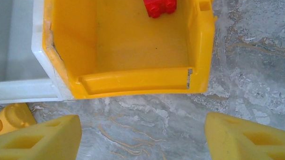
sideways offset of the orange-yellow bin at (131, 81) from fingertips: left: 0.9 cm
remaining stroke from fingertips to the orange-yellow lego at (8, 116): 7.3 cm
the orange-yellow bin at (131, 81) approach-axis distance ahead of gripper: 6.3 cm
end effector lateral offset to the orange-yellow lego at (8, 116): left: 13.7 cm
